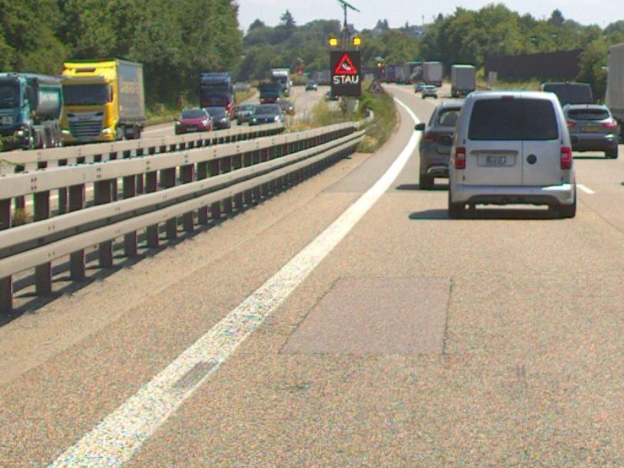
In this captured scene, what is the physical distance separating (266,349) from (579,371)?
238 centimetres

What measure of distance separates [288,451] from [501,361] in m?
4.78

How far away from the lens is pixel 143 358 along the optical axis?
17.7 meters

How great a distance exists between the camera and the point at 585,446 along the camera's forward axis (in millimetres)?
13184

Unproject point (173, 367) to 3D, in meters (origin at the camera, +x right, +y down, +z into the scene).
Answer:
(-0.81, 0.78, 17.09)

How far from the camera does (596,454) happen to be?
1296cm

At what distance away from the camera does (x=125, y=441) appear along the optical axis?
13.4m

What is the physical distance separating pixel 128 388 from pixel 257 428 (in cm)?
215

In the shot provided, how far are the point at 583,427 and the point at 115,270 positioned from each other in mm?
13007

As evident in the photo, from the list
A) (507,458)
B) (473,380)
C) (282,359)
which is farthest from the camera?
(282,359)

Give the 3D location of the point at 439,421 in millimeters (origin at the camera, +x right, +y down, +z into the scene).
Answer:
(632, 924, 14407)

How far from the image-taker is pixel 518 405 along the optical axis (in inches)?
589

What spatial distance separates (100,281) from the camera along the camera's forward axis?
25.0 meters

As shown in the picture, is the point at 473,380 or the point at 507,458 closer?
the point at 507,458

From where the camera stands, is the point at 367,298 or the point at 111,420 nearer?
the point at 111,420

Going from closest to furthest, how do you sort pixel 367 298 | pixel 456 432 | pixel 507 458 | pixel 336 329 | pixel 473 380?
pixel 507 458 → pixel 456 432 → pixel 473 380 → pixel 336 329 → pixel 367 298

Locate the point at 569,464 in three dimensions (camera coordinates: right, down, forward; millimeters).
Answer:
(1122, 998, 12625)

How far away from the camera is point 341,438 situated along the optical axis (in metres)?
13.5

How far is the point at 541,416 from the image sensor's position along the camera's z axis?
14508 millimetres

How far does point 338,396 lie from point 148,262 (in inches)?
519

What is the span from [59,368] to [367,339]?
9.03 ft

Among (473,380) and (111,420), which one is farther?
(473,380)

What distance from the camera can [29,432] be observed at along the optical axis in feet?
45.0
